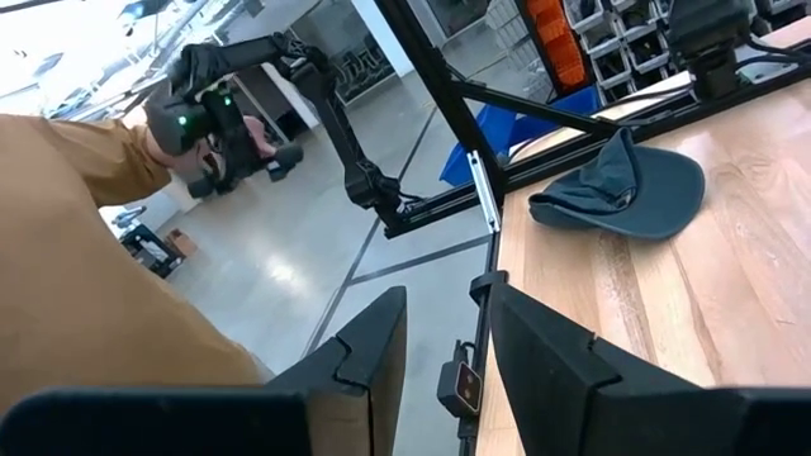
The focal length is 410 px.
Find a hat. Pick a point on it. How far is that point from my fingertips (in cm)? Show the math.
Where the fingertips would meet: at (446, 300), depth ≈ 10.9 cm
Hat: at (631, 194), depth ≈ 55.0 cm
Ahead = object depth − fingertip depth = 55.0 − 10.9 = 44.1 cm
Right of the fingertips ≈ 29.5 cm
Down from the fingertips ≈ -6.8 cm
Total distance = √(ahead² + right² + down²) = √(44.1² + 29.5² + (-6.8)²) = 53.5 cm
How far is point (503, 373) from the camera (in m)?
0.093
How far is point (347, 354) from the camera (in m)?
0.066
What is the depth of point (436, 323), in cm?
200.9
